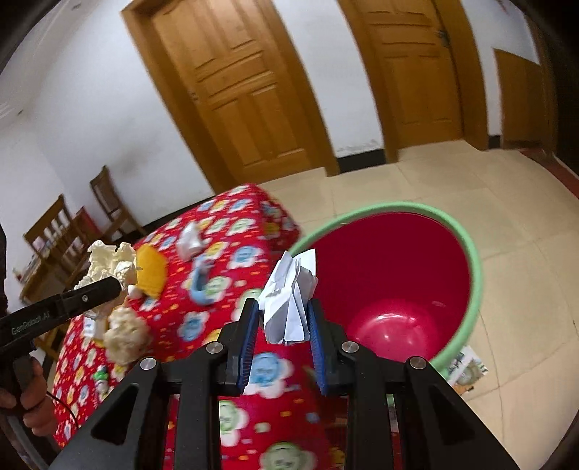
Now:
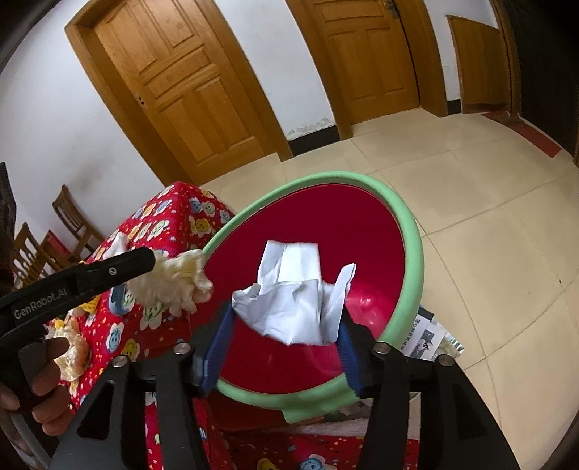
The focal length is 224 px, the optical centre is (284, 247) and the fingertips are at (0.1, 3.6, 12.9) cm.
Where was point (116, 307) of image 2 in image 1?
[202, 295]
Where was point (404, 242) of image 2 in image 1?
[471, 274]
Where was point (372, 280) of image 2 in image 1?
[420, 301]
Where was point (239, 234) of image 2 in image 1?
[319, 245]
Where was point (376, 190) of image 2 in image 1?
[450, 223]
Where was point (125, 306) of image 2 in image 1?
[207, 295]
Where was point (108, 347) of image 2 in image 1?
[182, 335]
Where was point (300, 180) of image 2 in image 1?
[379, 205]
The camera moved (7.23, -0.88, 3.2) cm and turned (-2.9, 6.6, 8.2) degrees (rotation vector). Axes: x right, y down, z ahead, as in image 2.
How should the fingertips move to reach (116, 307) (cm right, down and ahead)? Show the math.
Match in image 1: (202, 295)
Lens distortion: too large to triangulate
Estimated depth ≈ 18.1 cm
Right of the camera ≈ -17.8 cm
Down from the camera ≈ 6.3 cm
Offset = (right, down, depth) - fingertips = (-17.8, 6.3, 18.1) - (0.1, 3.6, 12.9) = (-17.9, 2.7, 5.2) cm
Would the fingertips close on that exact spot? no
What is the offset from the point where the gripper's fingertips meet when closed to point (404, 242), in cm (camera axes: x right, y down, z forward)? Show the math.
Match in image 1: (471, 274)
Lens distortion: too large to triangulate
Estimated depth ≈ 14.4 cm
Right of the camera ≈ 8.6 cm
Down from the camera ≈ -0.4 cm
Offset = (right, down, depth) - fingertips = (8.6, -0.4, 14.4) - (0.1, 3.6, 12.9) = (8.5, -4.0, 1.5) cm
Would the fingertips close on that exact spot? no
